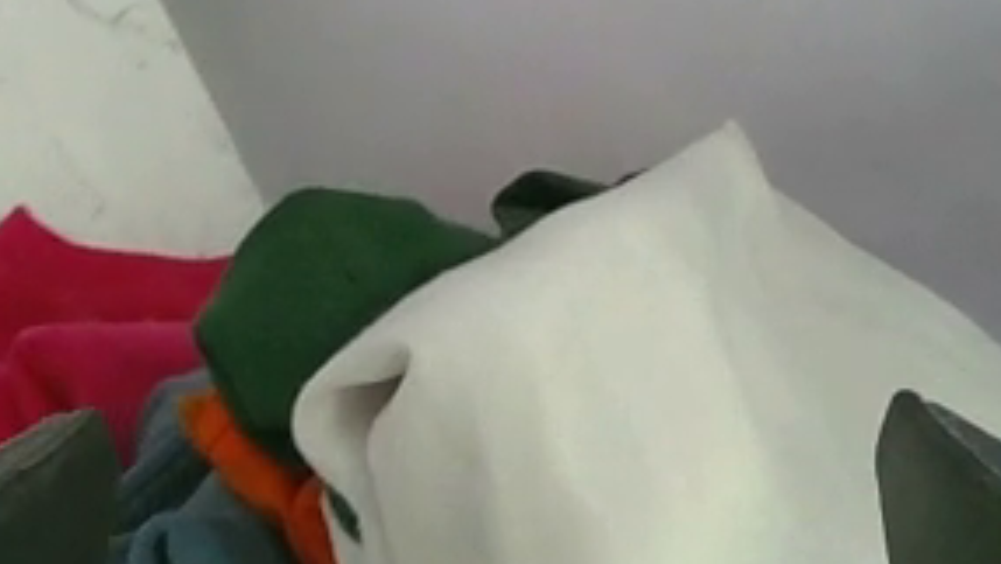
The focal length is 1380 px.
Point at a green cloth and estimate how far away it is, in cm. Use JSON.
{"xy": [334, 253], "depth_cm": 20.0}
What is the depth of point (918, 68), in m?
0.415
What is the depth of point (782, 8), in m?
0.433
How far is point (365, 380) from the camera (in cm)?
17.5
